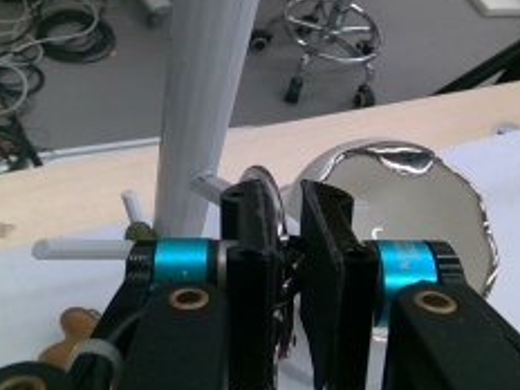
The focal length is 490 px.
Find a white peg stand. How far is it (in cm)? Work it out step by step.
Location: (207, 88)
Opposite edges: (166, 88), (235, 101)
Apparent span = √((235 - 166)² + (101 - 88)²) = 70 px
True span ≈ 1.9 cm
Depth = focal length · true span / apparent span = 490 · 1.9 / 70 = 13.3 cm
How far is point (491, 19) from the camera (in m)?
1.950
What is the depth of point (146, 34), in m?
1.485
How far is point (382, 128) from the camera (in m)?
0.506
